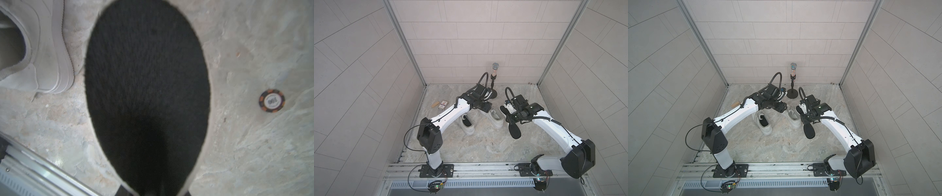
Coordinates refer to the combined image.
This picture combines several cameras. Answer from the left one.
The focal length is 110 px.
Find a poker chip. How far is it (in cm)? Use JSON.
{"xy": [271, 100], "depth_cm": 21.0}
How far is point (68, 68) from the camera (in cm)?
24.8
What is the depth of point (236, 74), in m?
0.217
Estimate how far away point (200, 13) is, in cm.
21.9
